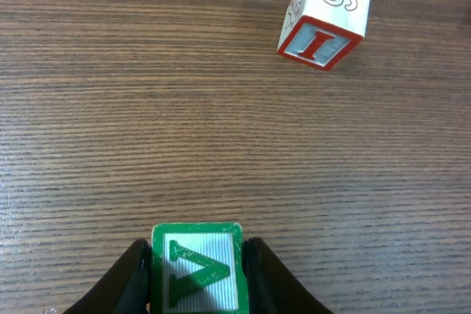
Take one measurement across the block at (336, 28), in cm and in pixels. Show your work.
Real size ≈ 3.8 cm
Endpoints: (285, 20), (365, 33)
Size in the image = √((365 − 285)² + (33 − 20)²) = 81 px
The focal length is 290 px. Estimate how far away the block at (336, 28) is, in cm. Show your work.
Distance from the camera = focal length × real size / size in the image = 290 × 3.8 / 81 = 13.6 cm
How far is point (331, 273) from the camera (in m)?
0.13
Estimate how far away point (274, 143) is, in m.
0.14
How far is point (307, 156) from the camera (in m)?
0.14
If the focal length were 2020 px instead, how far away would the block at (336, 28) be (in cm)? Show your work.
Distance from the camera = focal length × real size / size in the image = 2020 × 3.8 / 81 = 94.8 cm
